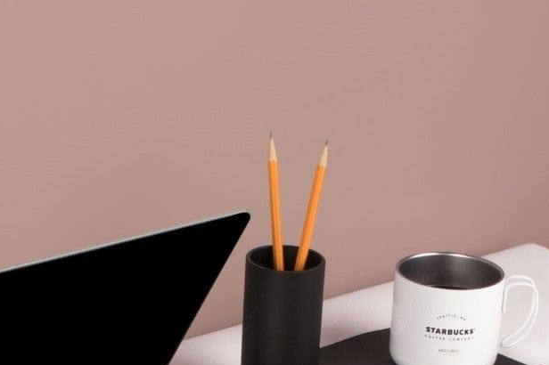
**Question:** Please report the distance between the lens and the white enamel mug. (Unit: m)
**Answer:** 1.60

